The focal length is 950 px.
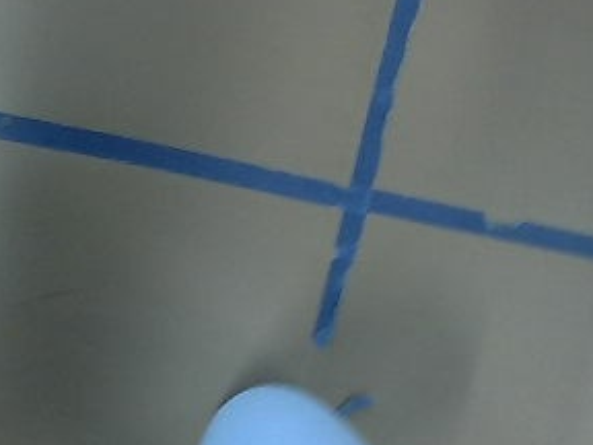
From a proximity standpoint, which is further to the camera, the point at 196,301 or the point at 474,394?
the point at 474,394

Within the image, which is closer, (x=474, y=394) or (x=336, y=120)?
(x=336, y=120)

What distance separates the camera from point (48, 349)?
1.306ft

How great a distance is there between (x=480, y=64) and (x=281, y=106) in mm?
86

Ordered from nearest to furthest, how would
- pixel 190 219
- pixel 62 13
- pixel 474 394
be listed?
pixel 62 13 < pixel 190 219 < pixel 474 394

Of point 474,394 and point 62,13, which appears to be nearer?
point 62,13

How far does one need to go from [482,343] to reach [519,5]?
0.485ft

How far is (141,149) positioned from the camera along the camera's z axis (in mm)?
385

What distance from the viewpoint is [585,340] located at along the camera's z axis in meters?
0.44

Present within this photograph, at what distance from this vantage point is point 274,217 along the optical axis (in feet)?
1.31

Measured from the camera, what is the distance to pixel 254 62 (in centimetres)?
38.5

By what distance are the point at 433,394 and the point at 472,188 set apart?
94 millimetres

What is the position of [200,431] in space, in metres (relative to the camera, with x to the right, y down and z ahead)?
(-0.042, 0.091, 0.417)

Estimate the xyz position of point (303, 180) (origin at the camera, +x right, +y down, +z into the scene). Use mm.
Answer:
(3, -18, 399)

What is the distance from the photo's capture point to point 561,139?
16.26 inches

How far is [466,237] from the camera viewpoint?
0.42m

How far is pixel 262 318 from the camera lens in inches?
16.14

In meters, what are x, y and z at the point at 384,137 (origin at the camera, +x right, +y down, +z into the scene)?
(0.037, -0.036, 0.400)

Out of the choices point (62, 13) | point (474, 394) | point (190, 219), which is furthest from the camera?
point (474, 394)

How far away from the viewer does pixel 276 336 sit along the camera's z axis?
16.25 inches

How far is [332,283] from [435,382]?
0.219 ft

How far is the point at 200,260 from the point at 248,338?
0.04 meters

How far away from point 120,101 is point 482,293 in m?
0.18
